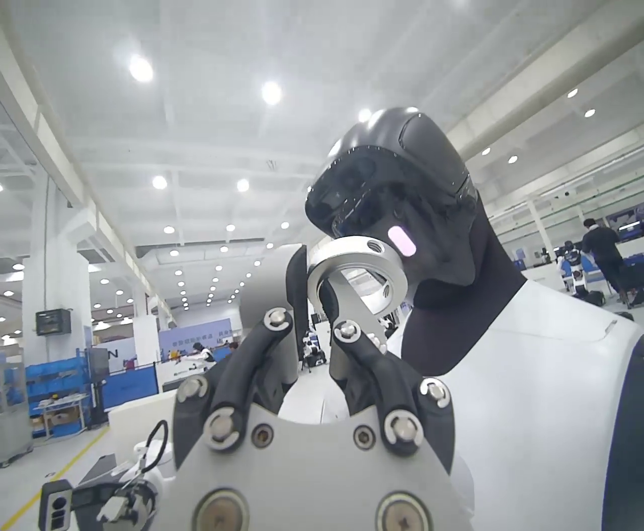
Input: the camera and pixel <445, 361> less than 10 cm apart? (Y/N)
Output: N
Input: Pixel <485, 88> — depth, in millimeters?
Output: 3433 mm
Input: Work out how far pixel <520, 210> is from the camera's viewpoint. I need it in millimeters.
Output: 4705 mm
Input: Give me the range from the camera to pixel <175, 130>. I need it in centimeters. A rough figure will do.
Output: 363 cm
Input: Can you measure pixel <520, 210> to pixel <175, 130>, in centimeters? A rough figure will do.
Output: 654 cm
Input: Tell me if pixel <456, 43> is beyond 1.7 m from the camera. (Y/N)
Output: Y
